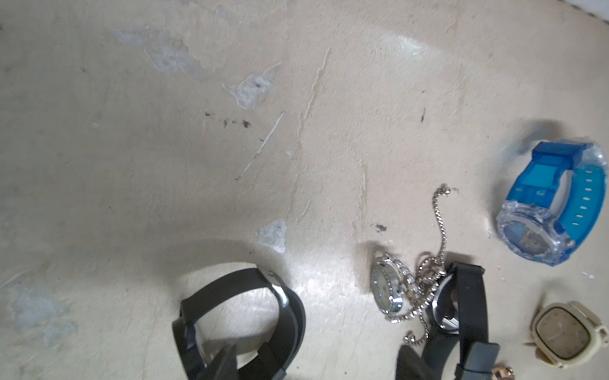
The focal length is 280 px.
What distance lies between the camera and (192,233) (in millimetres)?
142

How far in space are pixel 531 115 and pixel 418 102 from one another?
0.09m

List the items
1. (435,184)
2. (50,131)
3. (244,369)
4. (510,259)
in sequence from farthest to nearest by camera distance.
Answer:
(510,259), (435,184), (244,369), (50,131)

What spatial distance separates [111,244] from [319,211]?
9.9cm

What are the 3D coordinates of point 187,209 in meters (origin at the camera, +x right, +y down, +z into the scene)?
(-0.056, 0.009, 0.140)

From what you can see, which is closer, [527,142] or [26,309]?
[26,309]

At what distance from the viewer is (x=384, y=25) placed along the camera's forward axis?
0.497 ft

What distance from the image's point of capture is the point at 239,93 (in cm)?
13.9

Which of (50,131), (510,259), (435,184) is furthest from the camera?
(510,259)

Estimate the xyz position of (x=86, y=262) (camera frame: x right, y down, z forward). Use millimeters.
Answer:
(-99, 31, 133)

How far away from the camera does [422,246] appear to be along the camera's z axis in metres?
0.17

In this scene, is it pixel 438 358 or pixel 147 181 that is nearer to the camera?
pixel 147 181

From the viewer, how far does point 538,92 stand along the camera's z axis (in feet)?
0.59

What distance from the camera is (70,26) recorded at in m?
0.12

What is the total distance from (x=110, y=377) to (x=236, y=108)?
0.451 ft

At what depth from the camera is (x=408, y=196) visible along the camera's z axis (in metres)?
0.17

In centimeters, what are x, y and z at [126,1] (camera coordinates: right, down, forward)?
(-7.5, -7.5, 12.6)

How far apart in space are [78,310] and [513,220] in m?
0.23

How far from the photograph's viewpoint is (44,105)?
123mm

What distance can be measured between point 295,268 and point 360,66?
107mm

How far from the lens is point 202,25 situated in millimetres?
133

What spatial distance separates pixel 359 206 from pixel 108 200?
0.402 feet
